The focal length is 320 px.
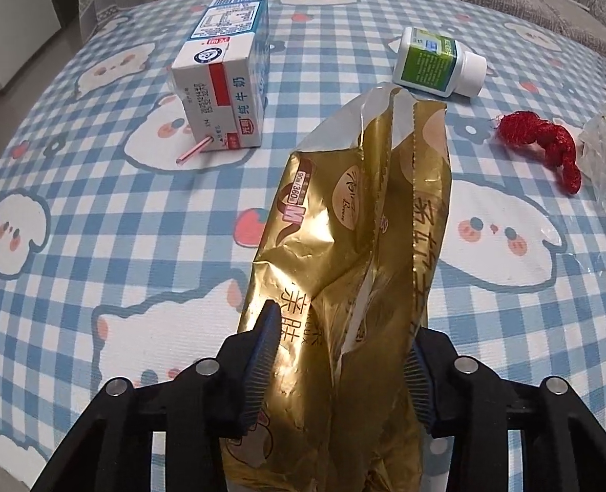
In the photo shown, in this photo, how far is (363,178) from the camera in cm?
12.1

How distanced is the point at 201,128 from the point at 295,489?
0.186 metres

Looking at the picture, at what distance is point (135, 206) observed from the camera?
0.172 m

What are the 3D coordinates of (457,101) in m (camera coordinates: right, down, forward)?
(0.120, -0.115, 0.209)

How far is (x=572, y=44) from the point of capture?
0.320 meters

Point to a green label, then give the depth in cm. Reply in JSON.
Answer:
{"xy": [435, 63], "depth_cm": 18.2}

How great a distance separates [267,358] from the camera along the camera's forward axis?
0.095 meters

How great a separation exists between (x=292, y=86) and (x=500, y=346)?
219mm

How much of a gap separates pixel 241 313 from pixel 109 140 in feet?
0.572

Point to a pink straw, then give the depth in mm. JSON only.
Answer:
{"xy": [195, 150], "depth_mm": 177}

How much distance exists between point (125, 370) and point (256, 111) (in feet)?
0.502

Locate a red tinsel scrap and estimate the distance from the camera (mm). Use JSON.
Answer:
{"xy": [540, 142], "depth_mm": 169}

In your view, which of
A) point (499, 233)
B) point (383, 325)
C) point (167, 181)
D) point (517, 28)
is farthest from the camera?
point (517, 28)

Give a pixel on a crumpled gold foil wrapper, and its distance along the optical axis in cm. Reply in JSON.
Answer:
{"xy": [354, 223], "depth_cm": 13.2}

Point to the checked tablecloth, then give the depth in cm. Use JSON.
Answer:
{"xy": [82, 214], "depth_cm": 17.1}

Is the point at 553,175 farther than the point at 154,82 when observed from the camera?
No

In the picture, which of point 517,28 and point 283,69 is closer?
point 283,69

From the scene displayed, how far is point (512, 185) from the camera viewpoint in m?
0.171

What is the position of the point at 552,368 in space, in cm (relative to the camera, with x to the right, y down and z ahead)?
(12.9, 6.8, 11.8)

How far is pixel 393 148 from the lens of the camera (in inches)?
3.59

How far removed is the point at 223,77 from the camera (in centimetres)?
13.9

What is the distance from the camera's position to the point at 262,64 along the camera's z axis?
18.4 cm
